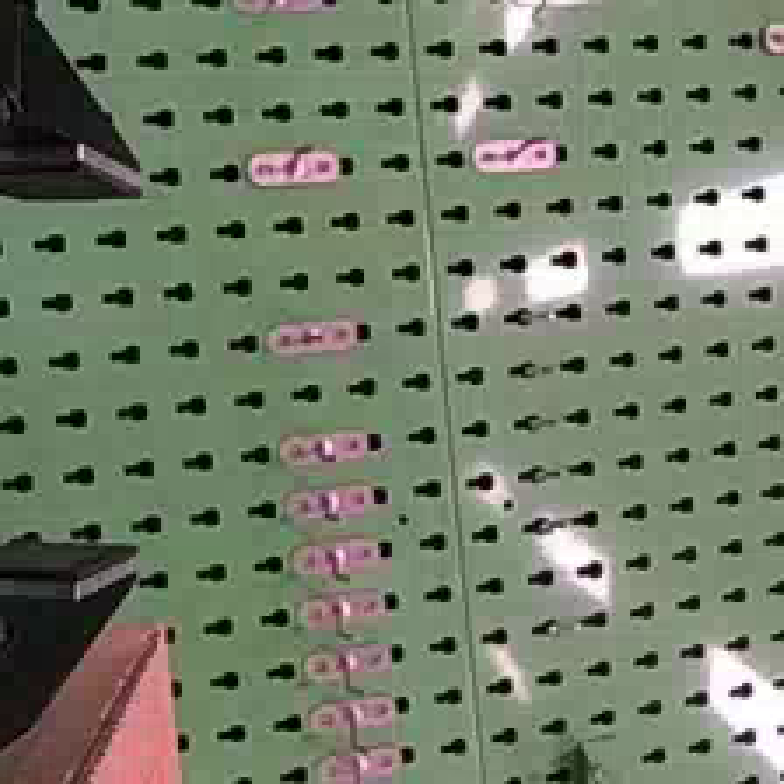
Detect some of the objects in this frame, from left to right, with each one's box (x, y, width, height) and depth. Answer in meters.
- pink pegboard hook: [287, 486, 98, 39], 0.675 m
- pink pegboard hook: [308, 644, 88, 46], 0.683 m

